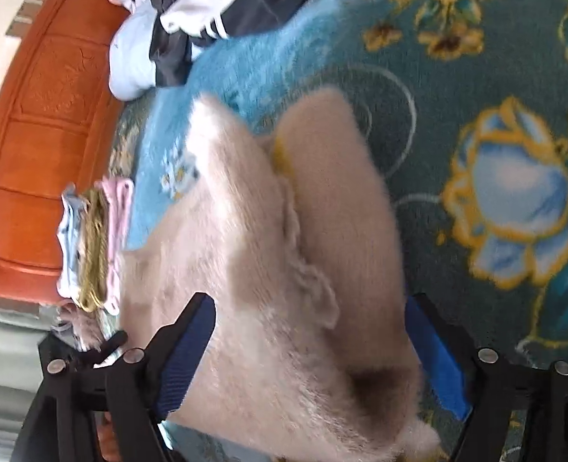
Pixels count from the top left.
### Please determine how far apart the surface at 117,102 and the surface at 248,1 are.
98.5 centimetres

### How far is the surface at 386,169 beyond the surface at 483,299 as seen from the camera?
4.8 centimetres

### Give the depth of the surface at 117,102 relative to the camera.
96.1 centimetres

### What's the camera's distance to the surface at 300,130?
14.2 centimetres

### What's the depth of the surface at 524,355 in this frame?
8.4 centimetres

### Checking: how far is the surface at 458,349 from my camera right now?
7.0 centimetres

